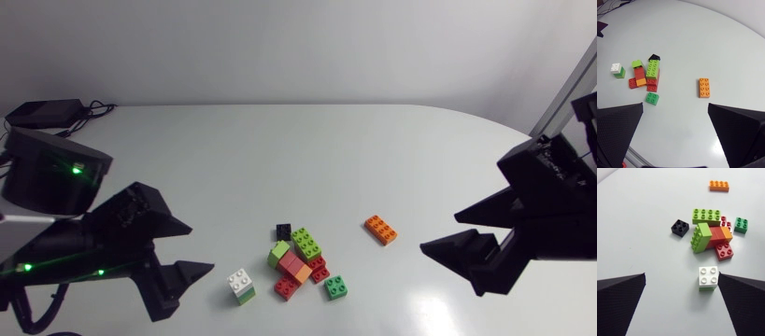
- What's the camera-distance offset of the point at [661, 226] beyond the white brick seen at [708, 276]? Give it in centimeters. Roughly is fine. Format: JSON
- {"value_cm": 13}
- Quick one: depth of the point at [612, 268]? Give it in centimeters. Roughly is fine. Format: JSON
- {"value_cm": 29}
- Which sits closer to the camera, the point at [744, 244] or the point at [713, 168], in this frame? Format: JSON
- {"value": "point at [744, 244]"}
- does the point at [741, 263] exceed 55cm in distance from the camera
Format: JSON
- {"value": false}
